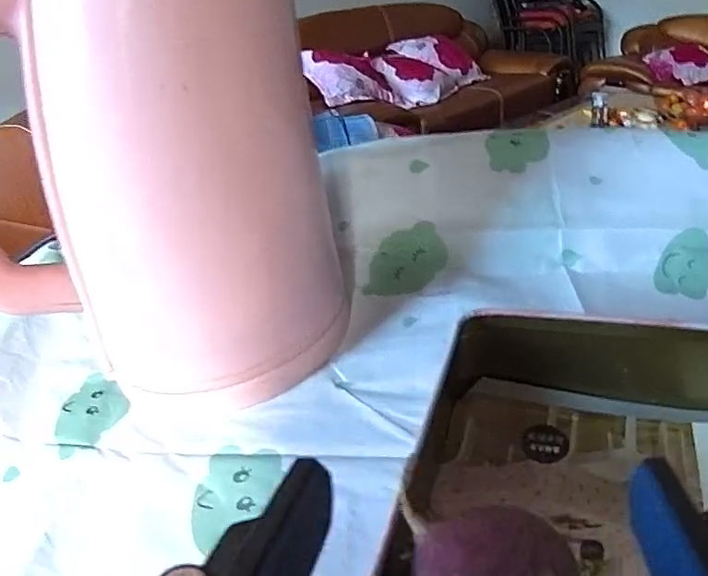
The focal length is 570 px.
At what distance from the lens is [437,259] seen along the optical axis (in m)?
0.339

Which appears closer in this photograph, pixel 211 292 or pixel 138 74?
pixel 138 74

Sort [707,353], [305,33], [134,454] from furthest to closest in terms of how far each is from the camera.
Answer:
1. [305,33]
2. [134,454]
3. [707,353]

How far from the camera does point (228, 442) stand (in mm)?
236

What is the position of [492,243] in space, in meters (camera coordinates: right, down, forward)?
(0.084, -0.028, 0.336)

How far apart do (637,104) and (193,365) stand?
2.179m

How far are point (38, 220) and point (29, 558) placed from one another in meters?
1.185

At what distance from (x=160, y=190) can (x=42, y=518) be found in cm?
14.9

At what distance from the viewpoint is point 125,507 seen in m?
0.210

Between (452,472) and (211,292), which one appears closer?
(452,472)

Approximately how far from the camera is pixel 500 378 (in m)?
0.226

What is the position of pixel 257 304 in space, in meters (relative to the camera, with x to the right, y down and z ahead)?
(-0.043, 0.007, 0.247)

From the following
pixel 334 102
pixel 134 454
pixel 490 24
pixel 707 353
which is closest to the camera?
pixel 707 353

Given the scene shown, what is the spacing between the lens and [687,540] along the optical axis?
0.074 m

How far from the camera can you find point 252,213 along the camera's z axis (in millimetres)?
235

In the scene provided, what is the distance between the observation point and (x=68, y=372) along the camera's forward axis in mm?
297

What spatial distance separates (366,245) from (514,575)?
267 mm

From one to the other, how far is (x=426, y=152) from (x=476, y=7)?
4.218m

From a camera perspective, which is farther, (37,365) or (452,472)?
(37,365)

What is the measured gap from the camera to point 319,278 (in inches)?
10.78

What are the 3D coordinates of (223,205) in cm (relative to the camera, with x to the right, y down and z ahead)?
(-5.4, -3.4, 22.6)

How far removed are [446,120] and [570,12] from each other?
1958mm

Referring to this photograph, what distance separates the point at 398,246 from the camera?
1.148ft
